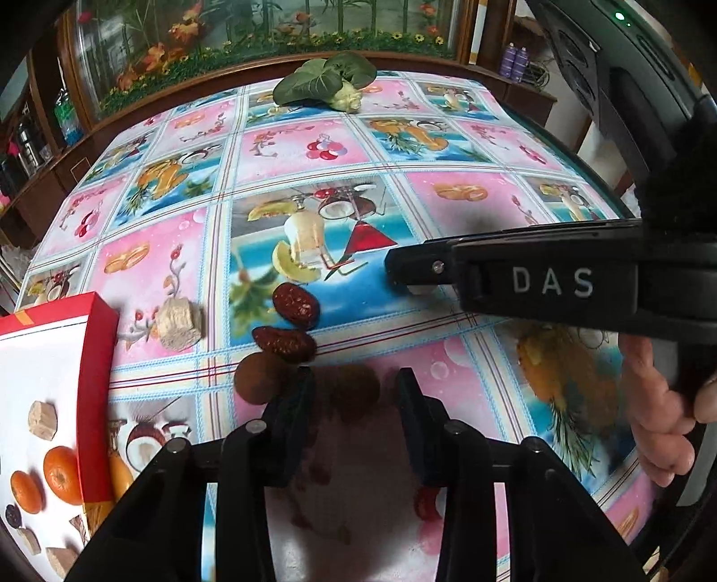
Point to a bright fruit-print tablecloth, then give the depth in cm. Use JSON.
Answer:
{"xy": [464, 205], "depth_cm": 20.4}

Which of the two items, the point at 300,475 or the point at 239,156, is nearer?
the point at 300,475

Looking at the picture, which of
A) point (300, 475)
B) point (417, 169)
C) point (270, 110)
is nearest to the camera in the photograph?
point (300, 475)

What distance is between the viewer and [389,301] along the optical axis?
15.4 cm

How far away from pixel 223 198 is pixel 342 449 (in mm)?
204

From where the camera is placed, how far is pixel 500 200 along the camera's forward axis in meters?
0.214

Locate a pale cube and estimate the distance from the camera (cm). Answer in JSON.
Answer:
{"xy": [179, 320], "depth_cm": 12.1}

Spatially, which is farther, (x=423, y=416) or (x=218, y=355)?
(x=218, y=355)

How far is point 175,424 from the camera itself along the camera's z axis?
4.35 inches

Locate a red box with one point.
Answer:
(97, 358)

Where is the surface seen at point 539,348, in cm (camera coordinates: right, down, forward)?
(11.2, 2.8, 14.0)

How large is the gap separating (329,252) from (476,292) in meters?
0.123

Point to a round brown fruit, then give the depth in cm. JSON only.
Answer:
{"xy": [356, 392], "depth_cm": 12.6}

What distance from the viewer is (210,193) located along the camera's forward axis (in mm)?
205

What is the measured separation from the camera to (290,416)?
8.2 cm

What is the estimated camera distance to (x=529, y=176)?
0.249 metres

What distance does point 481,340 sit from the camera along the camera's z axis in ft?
0.470

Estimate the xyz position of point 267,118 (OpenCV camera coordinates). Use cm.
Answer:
(-11.9, -24.9, 29.9)

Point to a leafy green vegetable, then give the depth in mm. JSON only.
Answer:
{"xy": [323, 83], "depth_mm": 275}

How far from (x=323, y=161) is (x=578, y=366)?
26.4 centimetres

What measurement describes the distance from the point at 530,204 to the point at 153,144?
509 mm

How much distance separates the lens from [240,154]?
244 mm
